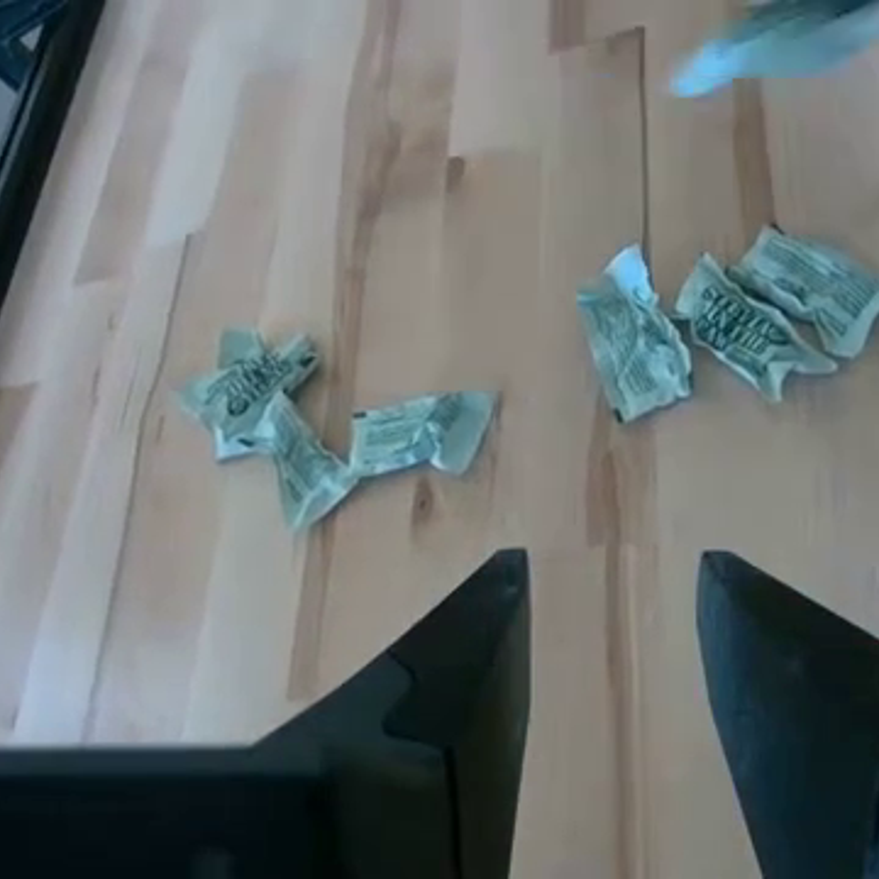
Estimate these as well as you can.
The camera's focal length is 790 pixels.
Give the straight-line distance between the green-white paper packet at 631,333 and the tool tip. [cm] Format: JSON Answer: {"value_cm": 17}
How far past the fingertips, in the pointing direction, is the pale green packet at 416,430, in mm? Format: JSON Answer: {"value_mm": 171}
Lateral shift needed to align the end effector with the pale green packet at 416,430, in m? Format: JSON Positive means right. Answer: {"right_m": -0.06}
